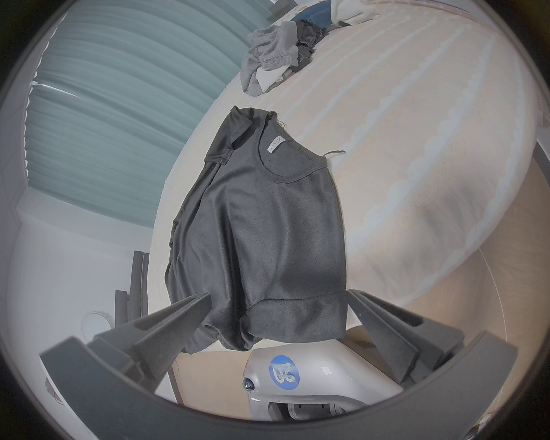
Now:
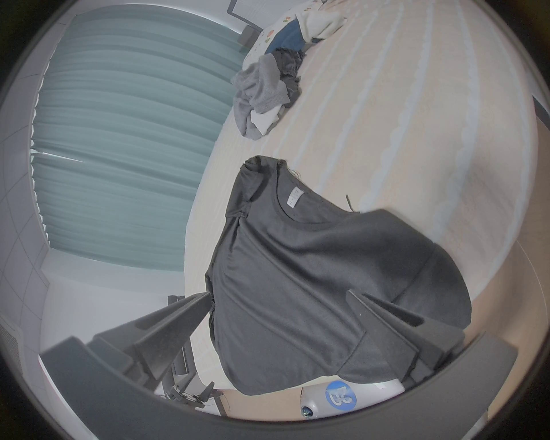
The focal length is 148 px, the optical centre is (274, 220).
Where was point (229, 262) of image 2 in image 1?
[198, 209]
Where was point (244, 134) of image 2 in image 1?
[245, 90]
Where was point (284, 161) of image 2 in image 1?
[275, 114]
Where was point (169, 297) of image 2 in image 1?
[135, 253]
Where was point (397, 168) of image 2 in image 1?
[380, 125]
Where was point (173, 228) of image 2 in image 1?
[153, 181]
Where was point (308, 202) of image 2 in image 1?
[287, 150]
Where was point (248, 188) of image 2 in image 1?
[233, 132]
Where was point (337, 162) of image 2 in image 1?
[324, 116]
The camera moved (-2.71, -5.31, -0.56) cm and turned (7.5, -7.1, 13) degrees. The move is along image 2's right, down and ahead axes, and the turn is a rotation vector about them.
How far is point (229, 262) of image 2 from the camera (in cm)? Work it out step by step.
Match in image 1: (198, 209)
Lens distortion: too large to triangulate
Depth ≈ 38.0 cm
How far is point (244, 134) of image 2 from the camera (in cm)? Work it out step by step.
Match in image 1: (245, 90)
Lens distortion: too large to triangulate
Depth ≈ 45.3 cm
